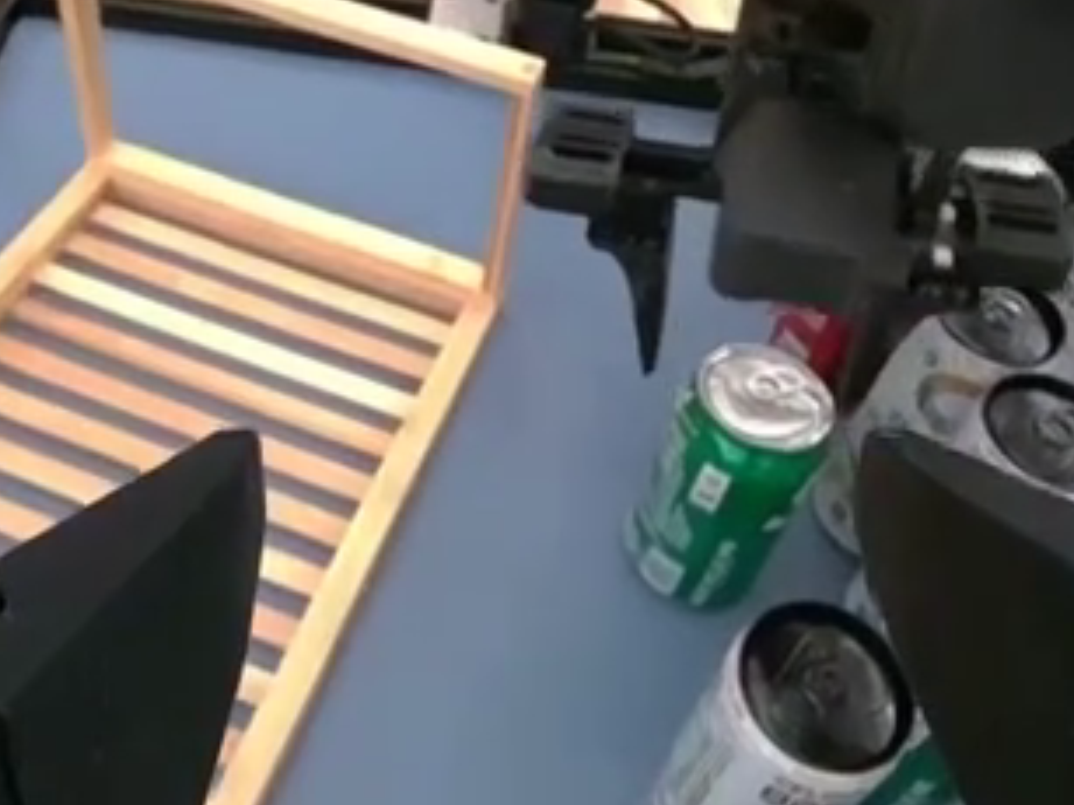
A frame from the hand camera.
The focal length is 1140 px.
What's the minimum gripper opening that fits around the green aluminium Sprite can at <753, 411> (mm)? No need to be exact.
56 millimetres.

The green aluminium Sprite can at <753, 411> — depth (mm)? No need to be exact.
449 millimetres.

